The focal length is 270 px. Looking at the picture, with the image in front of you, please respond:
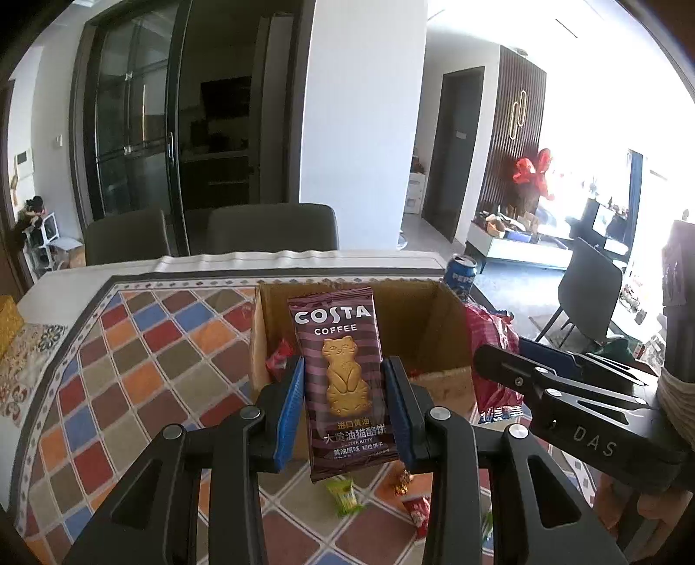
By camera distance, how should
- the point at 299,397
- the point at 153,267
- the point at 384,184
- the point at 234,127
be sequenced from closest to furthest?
the point at 299,397
the point at 153,267
the point at 384,184
the point at 234,127

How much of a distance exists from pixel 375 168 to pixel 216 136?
104.57 inches

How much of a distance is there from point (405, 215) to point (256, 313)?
11.709 feet

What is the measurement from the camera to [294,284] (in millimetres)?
296

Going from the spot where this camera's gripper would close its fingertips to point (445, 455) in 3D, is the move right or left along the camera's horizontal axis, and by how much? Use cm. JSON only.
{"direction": "right", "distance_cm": 2.7}

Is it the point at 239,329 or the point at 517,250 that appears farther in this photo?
the point at 517,250

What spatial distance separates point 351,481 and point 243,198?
132.79 inches

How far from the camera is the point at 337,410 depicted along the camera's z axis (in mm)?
107

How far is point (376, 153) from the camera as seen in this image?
1.260m

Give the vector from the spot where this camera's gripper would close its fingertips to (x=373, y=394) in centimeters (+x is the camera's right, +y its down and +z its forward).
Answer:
(1.3, 0.8, -2.0)

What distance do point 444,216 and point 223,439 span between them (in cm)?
346.9

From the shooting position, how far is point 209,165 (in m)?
2.726

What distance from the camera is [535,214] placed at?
2.187m

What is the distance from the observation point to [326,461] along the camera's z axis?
99 millimetres

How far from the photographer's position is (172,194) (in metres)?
1.255

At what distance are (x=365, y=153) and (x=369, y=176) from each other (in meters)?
0.131

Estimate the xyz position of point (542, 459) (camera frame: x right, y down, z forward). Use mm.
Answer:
(55, 45, 48)

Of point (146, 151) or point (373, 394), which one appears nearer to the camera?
point (373, 394)

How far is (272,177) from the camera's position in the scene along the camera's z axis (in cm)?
142.6

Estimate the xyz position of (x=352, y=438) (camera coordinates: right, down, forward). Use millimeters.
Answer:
(4, 61, 102)

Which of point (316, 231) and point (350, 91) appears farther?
point (350, 91)

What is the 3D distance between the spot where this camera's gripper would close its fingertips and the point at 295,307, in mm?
38

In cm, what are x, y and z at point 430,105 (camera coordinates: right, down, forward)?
(115.4, -252.8, 275.6)

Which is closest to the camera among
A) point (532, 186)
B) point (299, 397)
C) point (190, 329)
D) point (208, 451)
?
point (208, 451)

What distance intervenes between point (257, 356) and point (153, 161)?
126.29 inches

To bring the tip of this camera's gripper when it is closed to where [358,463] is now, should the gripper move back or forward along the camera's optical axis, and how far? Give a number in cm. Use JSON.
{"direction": "back", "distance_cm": 3.2}

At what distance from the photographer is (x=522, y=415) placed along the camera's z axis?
1.061ft
